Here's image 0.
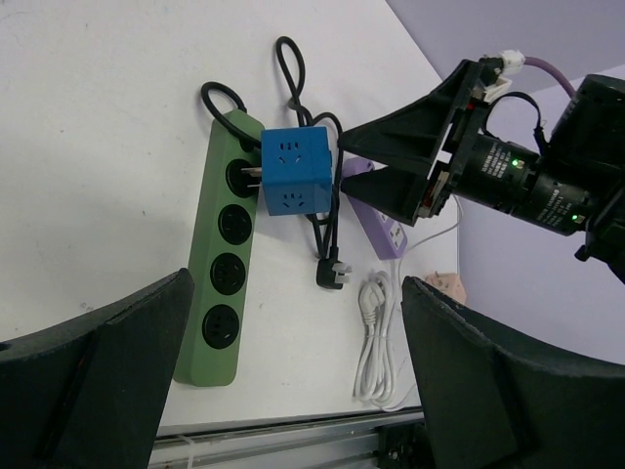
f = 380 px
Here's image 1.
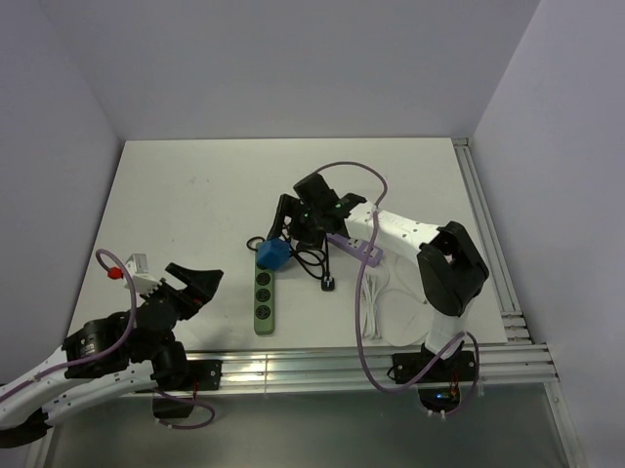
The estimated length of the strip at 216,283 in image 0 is 21.8 centimeters.
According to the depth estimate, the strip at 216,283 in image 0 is 32.1 centimeters from the camera.
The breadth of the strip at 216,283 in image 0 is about 5.3 centimeters.
